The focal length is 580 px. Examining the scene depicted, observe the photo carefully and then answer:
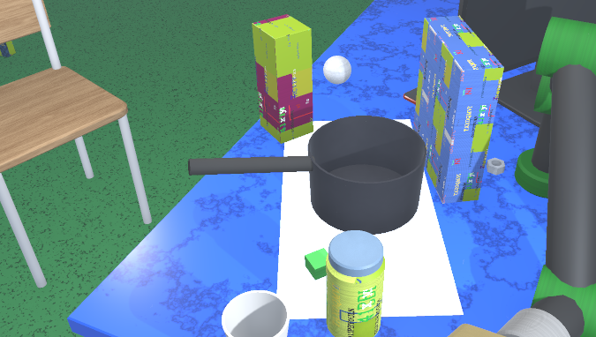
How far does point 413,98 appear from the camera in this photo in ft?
3.630

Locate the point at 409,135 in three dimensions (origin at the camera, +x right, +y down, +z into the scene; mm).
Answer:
(168, -50, 872)

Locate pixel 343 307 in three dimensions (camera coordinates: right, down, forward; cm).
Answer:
(5.0, 15.2, 63.9)

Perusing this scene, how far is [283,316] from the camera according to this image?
633 millimetres

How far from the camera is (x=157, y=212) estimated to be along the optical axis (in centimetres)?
206.6

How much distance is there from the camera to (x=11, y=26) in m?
1.809

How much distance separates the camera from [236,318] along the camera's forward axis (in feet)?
2.111

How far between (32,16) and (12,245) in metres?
0.746

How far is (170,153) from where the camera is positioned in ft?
7.717

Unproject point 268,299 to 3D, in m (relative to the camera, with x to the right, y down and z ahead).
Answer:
(-0.032, 0.144, 0.644)

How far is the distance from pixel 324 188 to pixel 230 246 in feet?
0.506

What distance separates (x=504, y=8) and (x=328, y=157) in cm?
37.0

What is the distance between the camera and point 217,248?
0.813 m

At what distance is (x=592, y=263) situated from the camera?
25.12 inches

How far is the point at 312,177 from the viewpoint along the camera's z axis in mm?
832

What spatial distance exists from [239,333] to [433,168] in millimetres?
410
